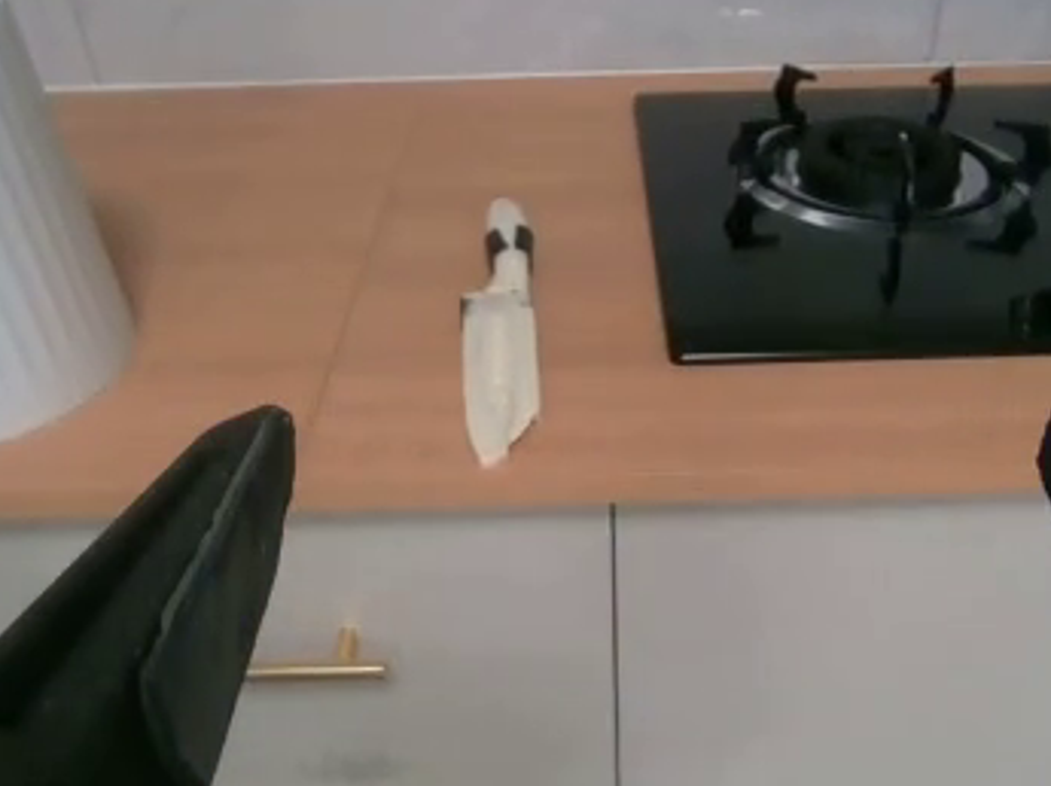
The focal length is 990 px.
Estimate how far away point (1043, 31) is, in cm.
86.7
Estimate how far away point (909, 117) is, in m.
0.74
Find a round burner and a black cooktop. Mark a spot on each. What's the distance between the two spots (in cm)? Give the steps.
Round burner: at (866, 156), depth ≈ 66.4 cm
Black cooktop: at (827, 290), depth ≈ 57.8 cm
Gap in the image plane ≈ 11.6 cm
Depth gap = 66.4 - 57.8 = 8.6 cm
Distance = √(gap in the image plane² + depth gap²) = √(11.6² + 8.6²) = 14.4 cm
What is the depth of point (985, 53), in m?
0.88
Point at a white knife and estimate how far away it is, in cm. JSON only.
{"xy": [501, 324], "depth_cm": 54.2}
